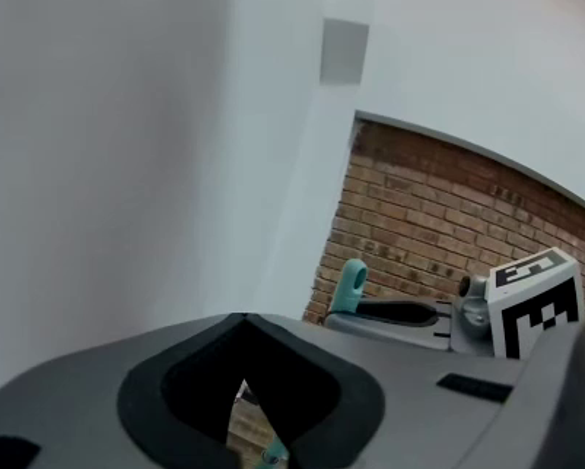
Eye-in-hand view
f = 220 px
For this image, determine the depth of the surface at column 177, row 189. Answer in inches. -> ~7.1 in
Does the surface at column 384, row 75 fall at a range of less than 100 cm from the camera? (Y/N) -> Y
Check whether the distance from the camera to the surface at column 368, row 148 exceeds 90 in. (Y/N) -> N
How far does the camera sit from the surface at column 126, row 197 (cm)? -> ~12.6 cm
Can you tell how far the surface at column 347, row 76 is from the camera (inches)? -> ~26.0 in
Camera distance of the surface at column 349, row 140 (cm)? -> ~87.4 cm
